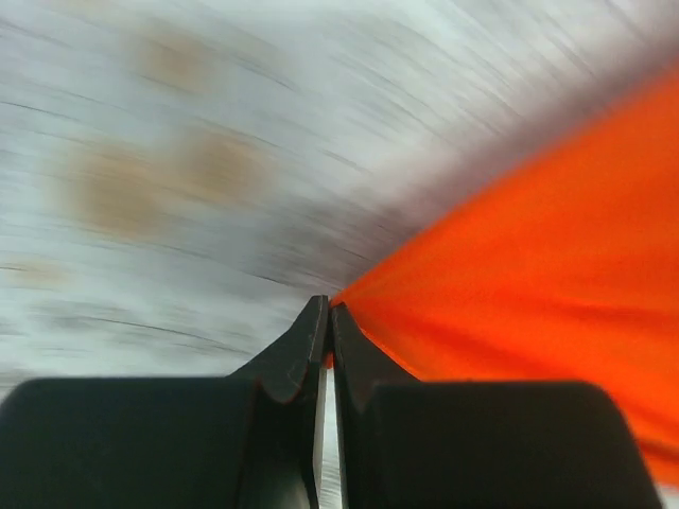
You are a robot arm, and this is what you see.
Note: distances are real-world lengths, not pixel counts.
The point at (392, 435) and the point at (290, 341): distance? 7.1 cm.
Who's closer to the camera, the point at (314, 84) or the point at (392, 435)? The point at (392, 435).
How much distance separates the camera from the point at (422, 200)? 16.2 cm.
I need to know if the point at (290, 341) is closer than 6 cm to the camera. No.
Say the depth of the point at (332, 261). 17.2 cm.
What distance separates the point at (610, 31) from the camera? 13.9 cm.
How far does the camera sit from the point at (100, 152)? 15.5 cm.
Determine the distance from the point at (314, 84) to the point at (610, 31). 10.2 cm.
